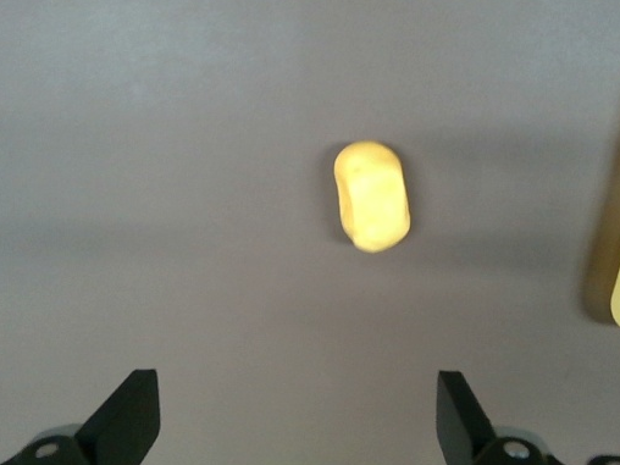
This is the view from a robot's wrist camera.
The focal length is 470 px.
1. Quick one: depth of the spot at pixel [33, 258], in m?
0.469 metres.
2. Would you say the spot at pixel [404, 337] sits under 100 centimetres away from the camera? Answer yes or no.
Yes.
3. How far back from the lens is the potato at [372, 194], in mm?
376 millimetres.
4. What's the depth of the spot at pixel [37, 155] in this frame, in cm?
43.8 centimetres.
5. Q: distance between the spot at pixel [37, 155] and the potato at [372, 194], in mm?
309 millimetres.
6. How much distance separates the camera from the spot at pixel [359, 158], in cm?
37.8 centimetres.
